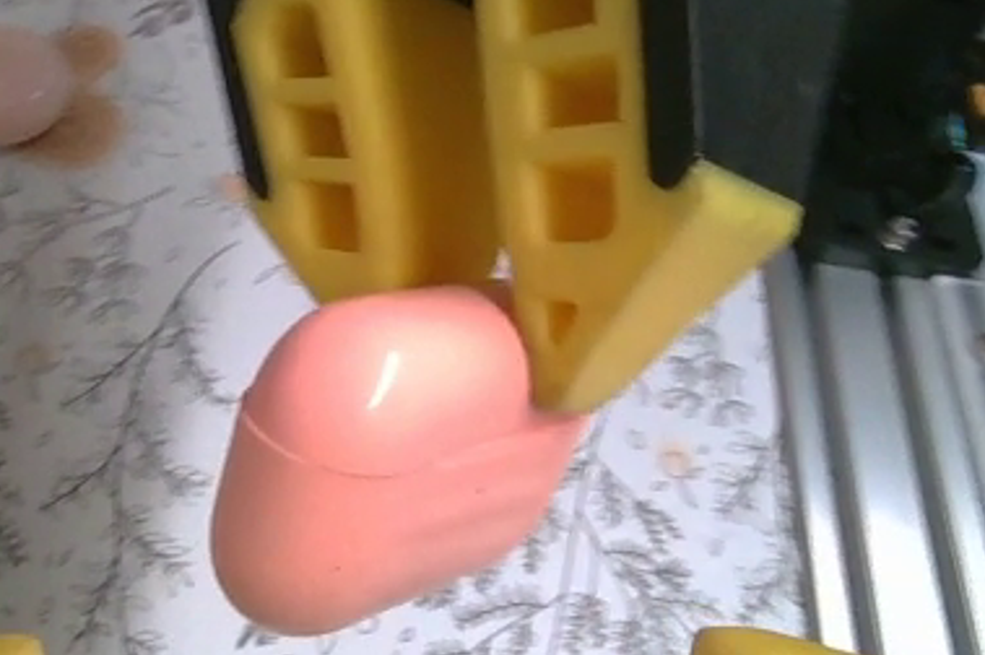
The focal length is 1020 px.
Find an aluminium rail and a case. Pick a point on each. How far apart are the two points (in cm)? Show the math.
Aluminium rail: at (965, 463), depth ≈ 32.7 cm
Case: at (380, 476), depth ≈ 11.2 cm
Offset in the image plane ≈ 20.0 cm
Depth offset = 32.7 - 11.2 = 21.5 cm
Total distance = √(offset in the image plane² + depth offset²) = √(20.0² + 21.5²) = 29.4 cm
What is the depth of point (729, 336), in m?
0.35
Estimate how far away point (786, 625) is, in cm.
29.0
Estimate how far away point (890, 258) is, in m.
0.37
